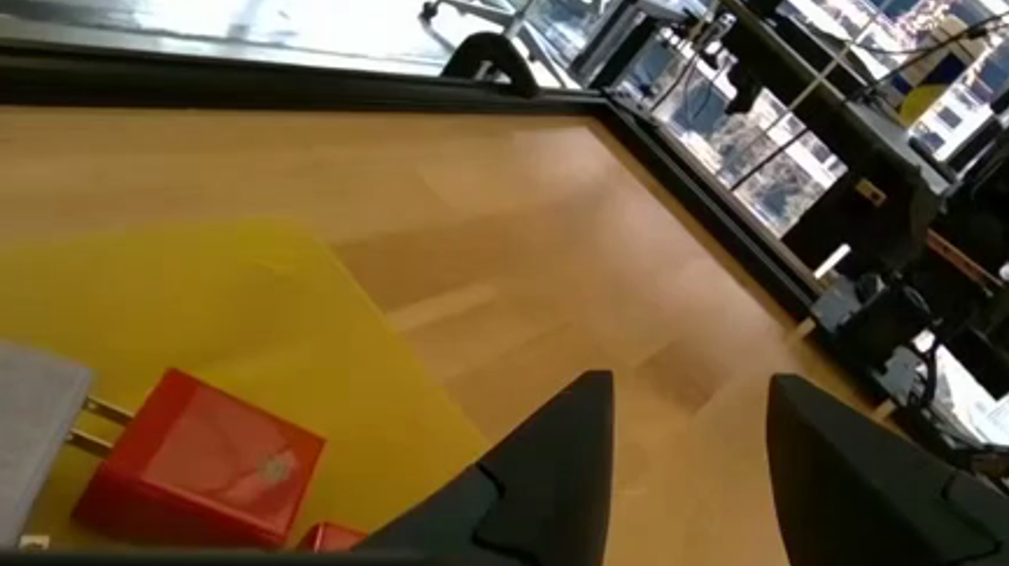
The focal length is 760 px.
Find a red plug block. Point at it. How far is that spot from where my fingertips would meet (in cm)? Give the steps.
Where the fingertips would meet: at (686, 405), depth ~ 11.0 cm
Red plug block: at (203, 473), depth ~ 22.4 cm
Forward = object depth - fingertip depth = 22.4 - 11.0 = 11.4 cm
Right of the fingertips ~ -13.4 cm
Down from the fingertips ~ 4.1 cm
Straight-line distance = sqrt(forward**2 + right**2 + down**2) = sqrt(11.4**2 + (-13.4)**2 + 4.1**2) = 18.1 cm
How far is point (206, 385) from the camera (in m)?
0.246
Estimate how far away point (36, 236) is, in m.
0.274
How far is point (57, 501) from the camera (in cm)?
21.8
